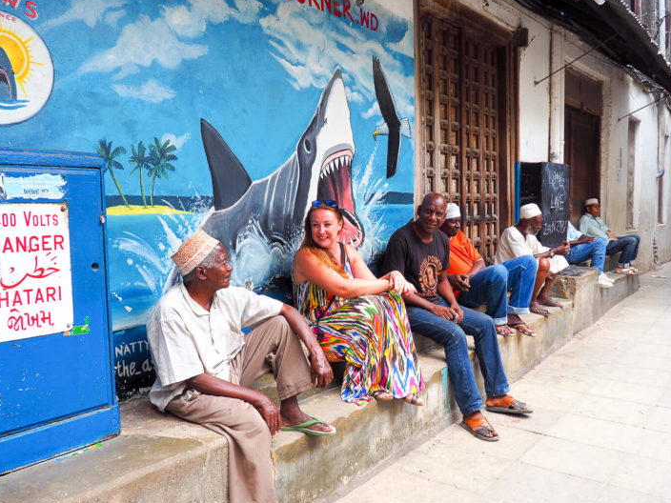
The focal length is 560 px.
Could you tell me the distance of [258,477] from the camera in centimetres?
223

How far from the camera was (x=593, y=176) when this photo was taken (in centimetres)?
958

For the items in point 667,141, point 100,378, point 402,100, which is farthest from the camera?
point 667,141

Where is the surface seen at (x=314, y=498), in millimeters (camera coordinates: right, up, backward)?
(-100, -1161, -2643)

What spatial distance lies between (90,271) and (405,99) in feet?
10.9

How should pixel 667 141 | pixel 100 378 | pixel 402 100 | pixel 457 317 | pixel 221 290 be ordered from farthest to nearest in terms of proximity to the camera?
pixel 667 141 → pixel 402 100 → pixel 457 317 → pixel 221 290 → pixel 100 378

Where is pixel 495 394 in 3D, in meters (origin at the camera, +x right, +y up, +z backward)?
(1.10, -0.99, -3.86)

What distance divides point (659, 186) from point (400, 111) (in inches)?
421

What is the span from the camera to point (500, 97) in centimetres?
644

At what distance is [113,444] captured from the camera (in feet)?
7.09

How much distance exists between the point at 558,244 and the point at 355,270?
458 centimetres

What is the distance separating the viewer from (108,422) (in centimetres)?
219

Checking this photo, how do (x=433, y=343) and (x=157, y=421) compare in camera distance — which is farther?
(x=433, y=343)

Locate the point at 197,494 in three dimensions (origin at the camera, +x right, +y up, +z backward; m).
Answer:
(-0.51, -0.90, -2.10)

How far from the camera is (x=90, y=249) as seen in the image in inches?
82.4

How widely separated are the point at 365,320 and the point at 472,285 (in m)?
1.75

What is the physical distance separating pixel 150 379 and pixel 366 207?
85.6 inches

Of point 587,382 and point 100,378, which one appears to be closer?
point 100,378

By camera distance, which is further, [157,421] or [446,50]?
[446,50]

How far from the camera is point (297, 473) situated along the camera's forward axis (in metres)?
2.52

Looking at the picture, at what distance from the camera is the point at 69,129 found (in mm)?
2499

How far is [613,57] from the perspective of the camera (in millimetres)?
8816

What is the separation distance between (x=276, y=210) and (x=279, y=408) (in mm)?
1280
